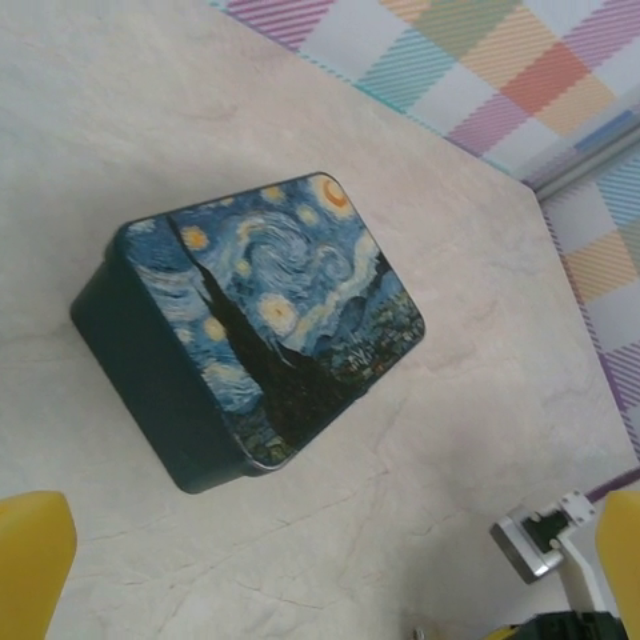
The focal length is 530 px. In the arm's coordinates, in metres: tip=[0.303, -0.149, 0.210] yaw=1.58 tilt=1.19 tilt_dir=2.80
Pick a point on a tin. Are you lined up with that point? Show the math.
Tin: pixel (252, 327)
Going straight down, the gripper lands at: (32, 613)
Error right in the image ≈ 0.044 m
Error up in the image ≈ 0.118 m
Image right, in the arm's axes = (cos(yaw), sin(yaw)) = (cos(1.58), sin(1.58)) = (-0.009, 1.000)
Image up, in the arm's axes = (-sin(yaw), cos(yaw)) = (-1.000, -0.009)
Move = error right × image right + error up × image up = 0.044 × (-0.009, 1.000) + 0.118 × (-1.000, -0.009) = (-0.118, 0.043) m
New position = tip + move = (0.303, -0.149) + (-0.118, 0.043) = (0.185, -0.106) m
Distance to move = √((-0.118)² + 0.043²) = 0.126 m
Lined up (within 0.02 m)? 0.126 ≥ 0.02, so no
